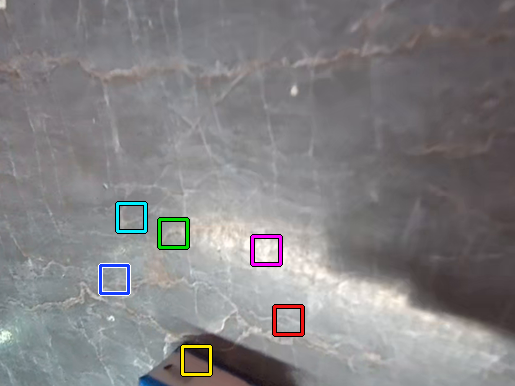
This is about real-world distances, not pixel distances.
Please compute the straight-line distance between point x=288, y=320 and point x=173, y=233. That's roughly 53 millimeters.
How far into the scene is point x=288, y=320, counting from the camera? Looks like 145 millimeters.
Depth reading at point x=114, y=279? 179 millimeters.
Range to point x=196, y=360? The camera is 160 millimeters from point x=196, y=360.
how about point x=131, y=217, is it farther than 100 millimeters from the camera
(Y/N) Y
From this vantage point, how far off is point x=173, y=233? Close to 159 millimeters.
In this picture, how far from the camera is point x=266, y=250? It's 143 millimeters away.
